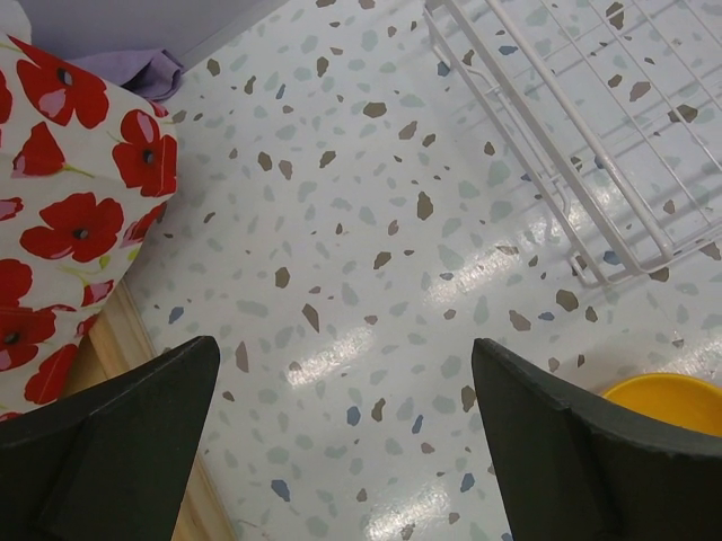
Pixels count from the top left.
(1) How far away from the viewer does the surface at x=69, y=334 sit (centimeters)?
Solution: 35.0
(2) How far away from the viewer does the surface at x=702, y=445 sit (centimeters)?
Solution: 6.2
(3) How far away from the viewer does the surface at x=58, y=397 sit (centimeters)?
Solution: 37.0
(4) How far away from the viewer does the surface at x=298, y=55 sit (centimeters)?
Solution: 42.1
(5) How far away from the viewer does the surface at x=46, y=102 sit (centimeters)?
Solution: 24.4
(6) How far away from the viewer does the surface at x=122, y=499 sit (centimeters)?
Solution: 8.9
